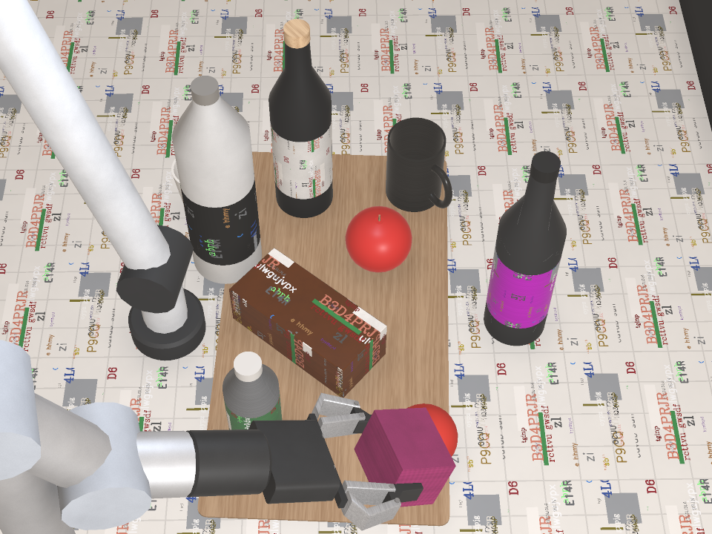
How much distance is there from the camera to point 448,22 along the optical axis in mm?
1815

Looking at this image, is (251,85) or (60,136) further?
(251,85)

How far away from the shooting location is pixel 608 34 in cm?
180.2

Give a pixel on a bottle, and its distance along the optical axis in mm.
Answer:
(251, 392), 1292 mm

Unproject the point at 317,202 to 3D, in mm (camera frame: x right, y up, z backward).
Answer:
(-50, 83, -1576)

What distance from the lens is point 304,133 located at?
4.792 ft

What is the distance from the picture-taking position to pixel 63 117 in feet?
3.827

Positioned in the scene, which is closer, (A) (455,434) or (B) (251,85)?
(A) (455,434)

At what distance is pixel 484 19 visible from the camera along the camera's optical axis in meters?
1.819

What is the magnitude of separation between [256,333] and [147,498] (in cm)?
55.2

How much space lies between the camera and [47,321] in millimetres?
1501

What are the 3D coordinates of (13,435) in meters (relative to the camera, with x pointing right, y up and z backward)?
(-0.231, -0.114, -0.817)

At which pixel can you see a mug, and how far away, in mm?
(417, 176), 1541 mm

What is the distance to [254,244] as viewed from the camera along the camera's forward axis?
4.932ft

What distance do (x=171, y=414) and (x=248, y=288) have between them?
17.4cm

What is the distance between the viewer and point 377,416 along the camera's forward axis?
1.074 metres

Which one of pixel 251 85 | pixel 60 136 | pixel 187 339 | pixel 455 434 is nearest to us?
pixel 60 136

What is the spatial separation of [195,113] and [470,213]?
17.42 inches

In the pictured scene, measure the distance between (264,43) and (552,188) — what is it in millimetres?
661
